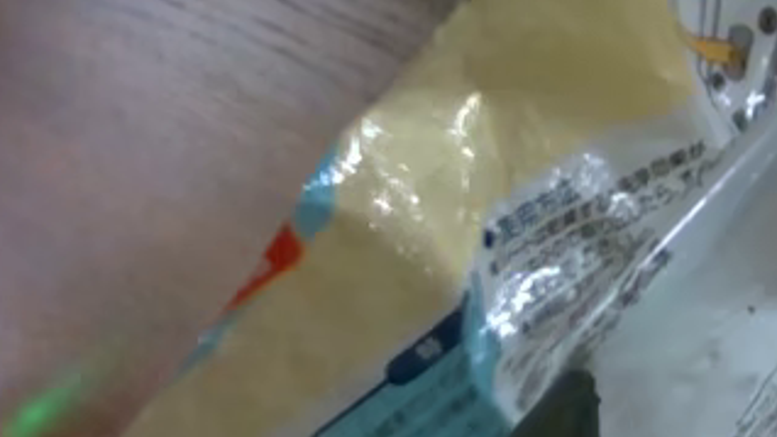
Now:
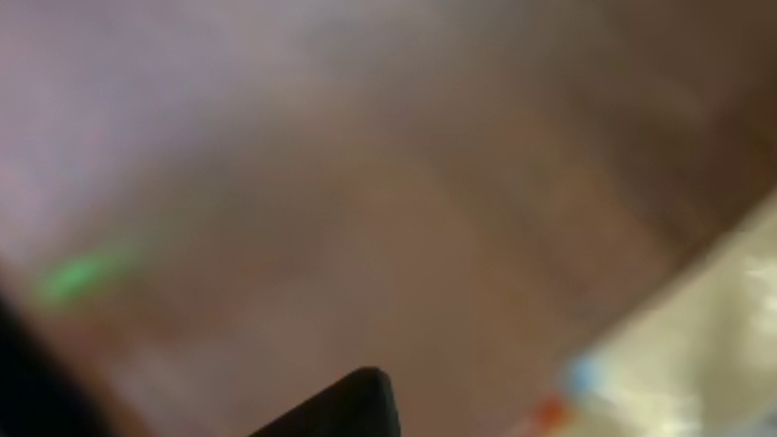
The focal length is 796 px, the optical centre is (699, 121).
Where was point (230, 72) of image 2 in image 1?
[7, 173]
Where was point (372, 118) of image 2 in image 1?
[129, 166]
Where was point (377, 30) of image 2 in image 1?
[87, 83]
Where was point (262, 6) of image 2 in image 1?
out of view
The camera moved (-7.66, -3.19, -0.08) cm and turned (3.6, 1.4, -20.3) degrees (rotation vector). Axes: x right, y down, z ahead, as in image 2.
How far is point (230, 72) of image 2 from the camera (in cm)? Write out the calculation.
Same point in image 1: (7, 173)
Lens distortion: too large to triangulate
Depth by eye ≈ 25.1 cm
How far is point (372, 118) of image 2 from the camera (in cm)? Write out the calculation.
Same point in image 1: (129, 166)
Lens distortion: small
Without the rotation = (129, 166) rotated by (-3.6, -1.4, 20.3) degrees = (112, 9)
Disparity in x = 112 - 372 = -260 px
Pixels from centre = 112 - 699 = -587 px
Depth = (focal length · move right - pixels from centre · move ahead) / disparity = (796 · (-7.66) - (-587) · (-0.08)) / (-260) = (-6097.36 - 46.96) / (-260) = -6144.32 / (-260) = 23.6 cm
